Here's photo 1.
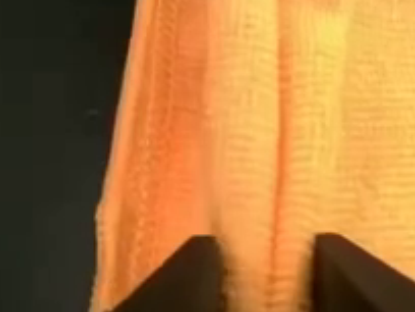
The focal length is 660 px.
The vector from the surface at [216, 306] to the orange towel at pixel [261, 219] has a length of 0.7 in.
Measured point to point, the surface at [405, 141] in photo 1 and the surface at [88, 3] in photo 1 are 3.3 in apart.
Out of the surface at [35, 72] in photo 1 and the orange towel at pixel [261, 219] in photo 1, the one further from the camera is the surface at [35, 72] in photo 1.
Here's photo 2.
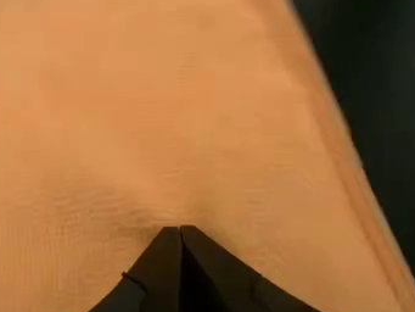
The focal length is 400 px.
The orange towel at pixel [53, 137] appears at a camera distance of 4.9 in.
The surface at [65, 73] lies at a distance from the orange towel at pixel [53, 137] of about 1.0 in.
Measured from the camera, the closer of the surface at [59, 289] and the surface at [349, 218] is the surface at [59, 289].
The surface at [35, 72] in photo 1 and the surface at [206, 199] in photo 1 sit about 2.4 in from each other.
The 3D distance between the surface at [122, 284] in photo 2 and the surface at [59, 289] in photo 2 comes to 1.8 in.
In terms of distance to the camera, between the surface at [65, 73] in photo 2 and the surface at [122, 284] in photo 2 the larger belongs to the surface at [65, 73] in photo 2.
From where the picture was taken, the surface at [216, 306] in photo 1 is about 3.6 in away.
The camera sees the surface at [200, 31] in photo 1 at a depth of 5.2 in.
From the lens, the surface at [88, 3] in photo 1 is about 6.3 in away.
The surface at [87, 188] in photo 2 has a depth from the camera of 4.6 in.
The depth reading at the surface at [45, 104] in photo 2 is 5.1 in.
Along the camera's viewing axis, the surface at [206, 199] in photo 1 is 4.3 in out.
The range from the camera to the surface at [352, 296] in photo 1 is 3.3 in.
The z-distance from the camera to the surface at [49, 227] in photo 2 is 4.4 in.
